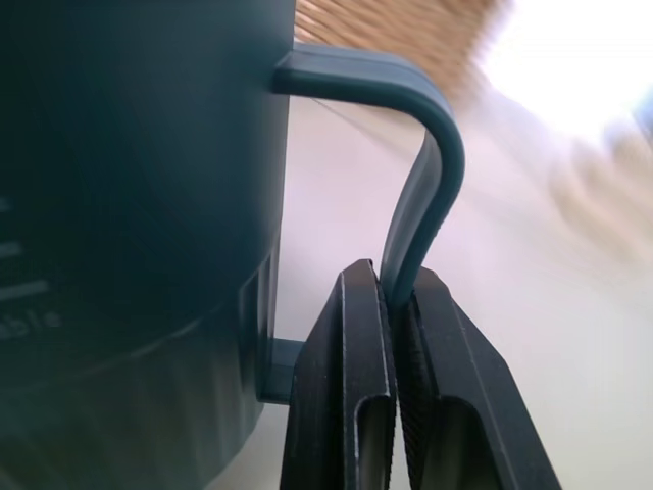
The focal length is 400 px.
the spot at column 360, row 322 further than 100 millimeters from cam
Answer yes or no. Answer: no
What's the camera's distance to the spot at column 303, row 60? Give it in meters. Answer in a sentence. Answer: Looking through the camera, the spot at column 303, row 60 is about 0.06 meters away.
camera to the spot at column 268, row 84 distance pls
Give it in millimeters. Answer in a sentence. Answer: From where the picture was taken, the spot at column 268, row 84 is about 62 millimeters away.
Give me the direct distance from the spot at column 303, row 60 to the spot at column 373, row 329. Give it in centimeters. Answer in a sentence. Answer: distance from the spot at column 303, row 60 to the spot at column 373, row 329 is roughly 4 centimeters
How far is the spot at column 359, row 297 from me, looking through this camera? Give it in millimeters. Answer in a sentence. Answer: From the lens, the spot at column 359, row 297 is about 71 millimeters away.
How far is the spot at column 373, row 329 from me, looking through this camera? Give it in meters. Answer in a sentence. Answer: In this image, the depth of the spot at column 373, row 329 is roughly 0.07 meters.
